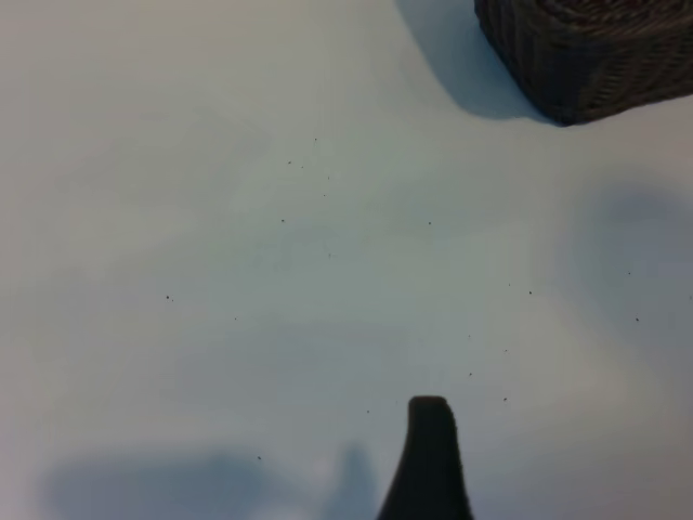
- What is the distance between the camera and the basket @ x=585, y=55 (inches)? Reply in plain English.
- The image puts the basket @ x=585, y=55 at a depth of 13.0 inches.
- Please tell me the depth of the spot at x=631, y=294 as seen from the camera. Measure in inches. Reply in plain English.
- The z-distance from the camera to the spot at x=631, y=294 is 13.0 inches.
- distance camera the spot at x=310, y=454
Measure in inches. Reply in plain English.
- The camera's distance to the spot at x=310, y=454 comes out to 11.6 inches.
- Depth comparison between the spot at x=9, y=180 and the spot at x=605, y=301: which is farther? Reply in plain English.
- Comparing the spot at x=605, y=301 and the spot at x=9, y=180, the more distant object is the spot at x=9, y=180.
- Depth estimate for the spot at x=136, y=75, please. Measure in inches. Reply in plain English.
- The image puts the spot at x=136, y=75 at a depth of 17.5 inches.
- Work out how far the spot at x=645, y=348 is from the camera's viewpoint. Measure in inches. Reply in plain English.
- The range from the camera to the spot at x=645, y=348 is 12.3 inches.
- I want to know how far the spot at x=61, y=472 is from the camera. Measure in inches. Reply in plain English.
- Looking through the camera, the spot at x=61, y=472 is about 11.7 inches away.
